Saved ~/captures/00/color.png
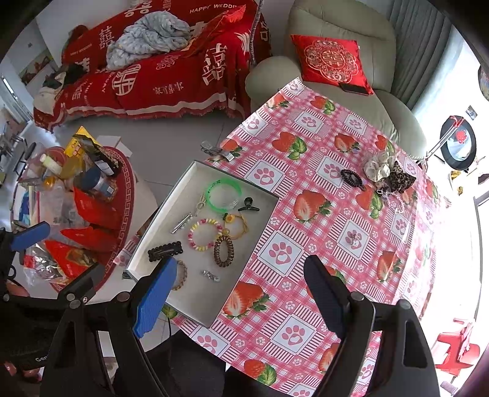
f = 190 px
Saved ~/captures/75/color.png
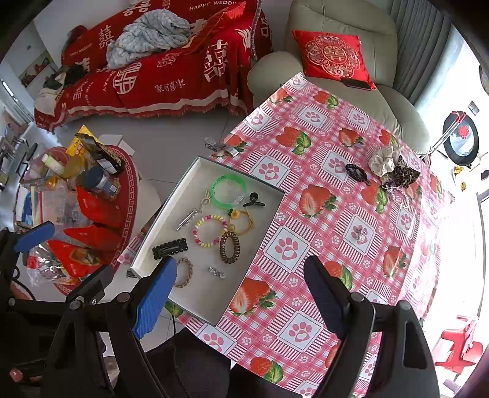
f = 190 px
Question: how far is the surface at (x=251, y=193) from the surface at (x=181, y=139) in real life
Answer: 978 mm

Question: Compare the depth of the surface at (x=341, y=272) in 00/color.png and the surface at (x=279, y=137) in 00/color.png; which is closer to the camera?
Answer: the surface at (x=341, y=272) in 00/color.png

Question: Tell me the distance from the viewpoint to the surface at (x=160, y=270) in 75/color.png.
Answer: 99 mm

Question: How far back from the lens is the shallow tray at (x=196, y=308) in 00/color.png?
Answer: 325 mm

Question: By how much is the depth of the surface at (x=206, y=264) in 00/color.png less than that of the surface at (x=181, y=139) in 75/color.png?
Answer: 797 mm

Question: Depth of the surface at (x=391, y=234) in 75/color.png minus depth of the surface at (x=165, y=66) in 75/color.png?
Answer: -489 mm

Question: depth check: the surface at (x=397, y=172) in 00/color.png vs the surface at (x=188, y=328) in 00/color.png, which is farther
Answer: the surface at (x=397, y=172) in 00/color.png

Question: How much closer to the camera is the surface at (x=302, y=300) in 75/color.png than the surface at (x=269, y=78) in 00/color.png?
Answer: 344 mm

